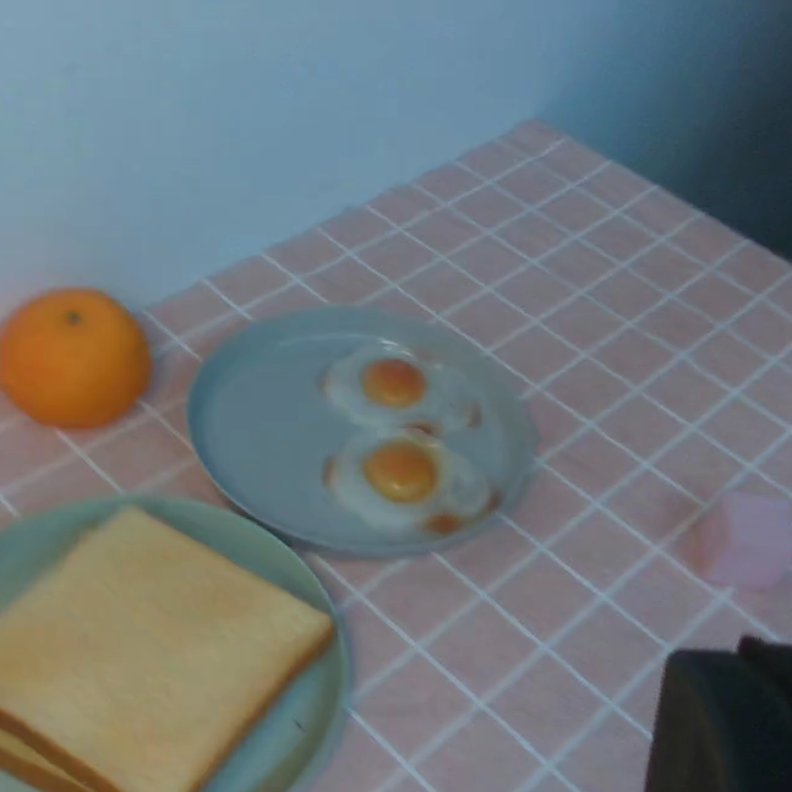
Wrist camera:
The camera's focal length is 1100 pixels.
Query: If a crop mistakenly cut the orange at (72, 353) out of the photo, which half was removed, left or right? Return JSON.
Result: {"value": "left"}
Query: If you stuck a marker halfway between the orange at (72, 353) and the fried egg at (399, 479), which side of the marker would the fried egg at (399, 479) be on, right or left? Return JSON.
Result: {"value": "right"}
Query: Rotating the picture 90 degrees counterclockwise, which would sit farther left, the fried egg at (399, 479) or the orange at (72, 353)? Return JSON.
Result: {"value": "the orange"}
